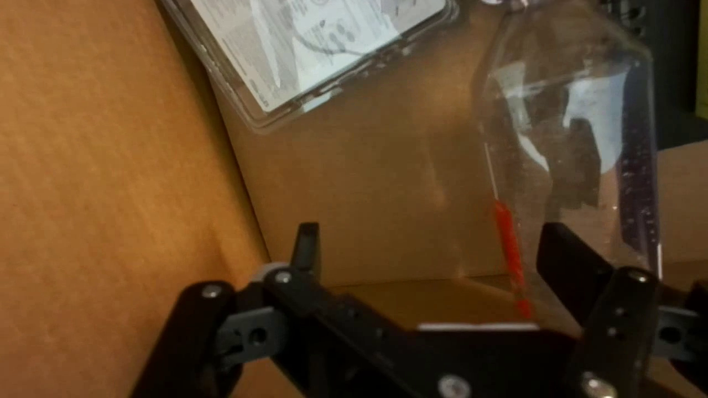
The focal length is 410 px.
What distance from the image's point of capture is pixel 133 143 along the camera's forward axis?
17.4 cm

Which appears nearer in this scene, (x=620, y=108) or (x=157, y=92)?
(x=620, y=108)

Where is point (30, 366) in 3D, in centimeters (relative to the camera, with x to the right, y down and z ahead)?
(-9.8, 5.0, 12.2)

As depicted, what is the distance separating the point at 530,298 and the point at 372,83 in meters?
0.136

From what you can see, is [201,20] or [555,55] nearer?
[555,55]

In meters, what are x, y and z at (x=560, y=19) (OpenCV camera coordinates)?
(0.075, -0.066, 0.149)

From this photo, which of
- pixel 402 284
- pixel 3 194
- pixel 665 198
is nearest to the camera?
pixel 3 194

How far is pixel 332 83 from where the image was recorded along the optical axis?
0.198m

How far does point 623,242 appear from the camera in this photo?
6.90 inches

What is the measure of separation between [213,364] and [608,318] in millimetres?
87

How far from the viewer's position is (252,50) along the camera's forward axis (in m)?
0.196

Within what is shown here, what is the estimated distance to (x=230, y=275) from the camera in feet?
0.761

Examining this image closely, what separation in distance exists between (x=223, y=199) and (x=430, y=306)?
0.136 meters

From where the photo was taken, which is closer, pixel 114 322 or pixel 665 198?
pixel 114 322

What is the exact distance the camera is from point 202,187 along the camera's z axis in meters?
0.217

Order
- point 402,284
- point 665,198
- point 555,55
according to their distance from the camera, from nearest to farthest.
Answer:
point 555,55, point 665,198, point 402,284

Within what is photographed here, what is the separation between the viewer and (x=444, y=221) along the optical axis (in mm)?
243

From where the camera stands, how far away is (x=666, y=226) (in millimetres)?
221

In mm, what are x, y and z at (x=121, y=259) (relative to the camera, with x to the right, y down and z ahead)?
(-93, 24, 160)

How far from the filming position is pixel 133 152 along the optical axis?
173 millimetres

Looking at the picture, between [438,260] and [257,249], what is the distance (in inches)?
4.62

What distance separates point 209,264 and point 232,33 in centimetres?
11.7

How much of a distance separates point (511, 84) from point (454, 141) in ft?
0.216
